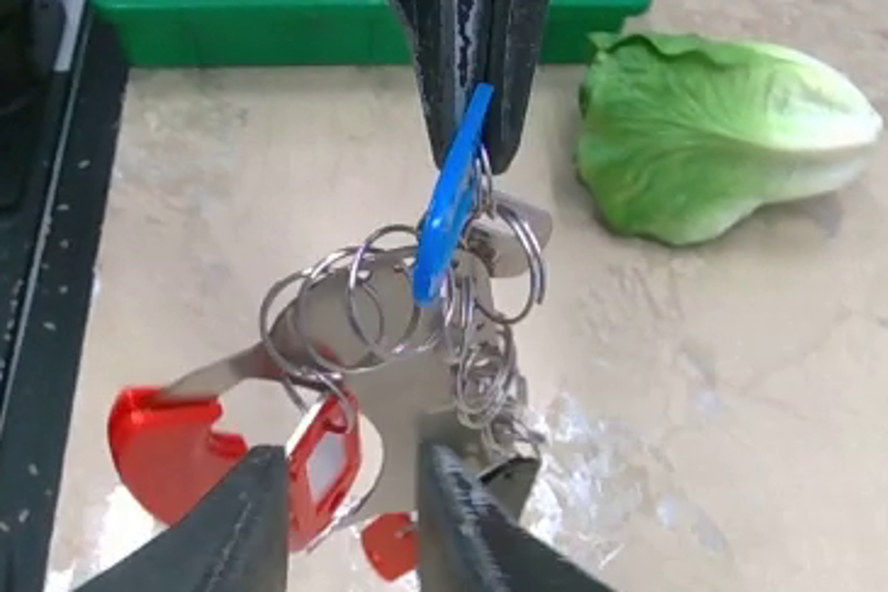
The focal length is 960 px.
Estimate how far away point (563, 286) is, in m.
0.570
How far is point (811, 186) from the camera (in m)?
0.565
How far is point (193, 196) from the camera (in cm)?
60.2
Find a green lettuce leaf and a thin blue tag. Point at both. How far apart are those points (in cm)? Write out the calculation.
Green lettuce leaf: at (706, 130), depth ≈ 54.4 cm
Thin blue tag: at (451, 203), depth ≈ 14.7 cm
Gap across the image ≈ 21.3 cm
Depth gap = 54.4 − 14.7 = 39.7 cm
Distance = √(gap across the image² + depth gap²) = √(21.3² + 39.7²) = 45.1 cm
